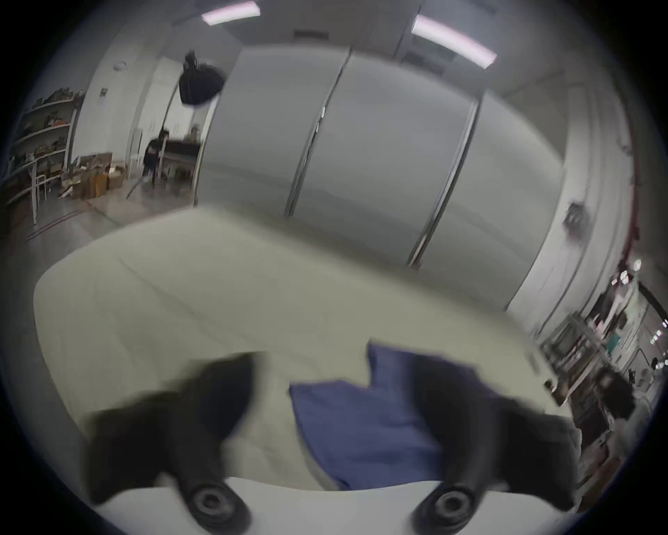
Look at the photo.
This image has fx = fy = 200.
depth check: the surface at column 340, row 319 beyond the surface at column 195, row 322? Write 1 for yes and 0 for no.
1
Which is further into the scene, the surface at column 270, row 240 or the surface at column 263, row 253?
the surface at column 270, row 240
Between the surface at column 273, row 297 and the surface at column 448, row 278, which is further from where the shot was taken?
the surface at column 448, row 278
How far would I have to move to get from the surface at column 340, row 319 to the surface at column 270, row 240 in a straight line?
~42.9 cm
